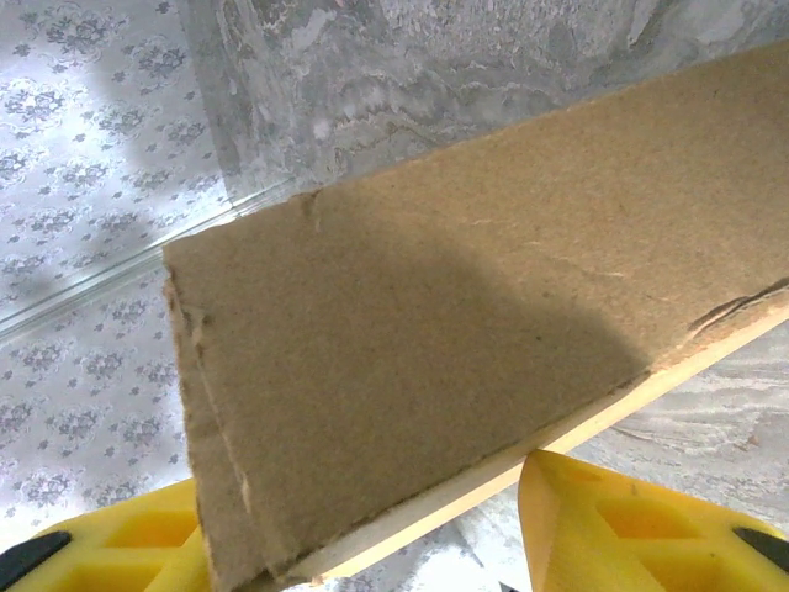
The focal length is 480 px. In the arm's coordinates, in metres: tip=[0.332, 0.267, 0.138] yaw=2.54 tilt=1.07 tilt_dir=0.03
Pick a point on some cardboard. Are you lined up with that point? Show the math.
Cardboard: at (439, 315)
Spot straight below the gripper: (763, 210)
Offset right in the image ≈ -0.013 m
Offset up in the image ≈ 0.025 m, after correcting for the viewing angle (in raw pixels, the point is below the landing spot)
Image right, in the arm's axes = (cos(yaw), sin(yaw)) = (cos(2.54), sin(2.54)) = (-0.824, 0.566)
Image up, in the arm's axes = (-sin(yaw), cos(yaw)) = (-0.566, -0.824)
Move = offset right × image right + offset up × image up = -0.013 × (-0.824, 0.566) + 0.025 × (-0.566, -0.824) = (-0.003, -0.028) m
Target = tip + move = (0.332, 0.267) + (-0.003, -0.028) = (0.329, 0.239) m
Distance to move = √((-0.003)² + (-0.028)²) = 0.028 m
Lined up (within 0.02 m)? 0.028 ≥ 0.02, so no
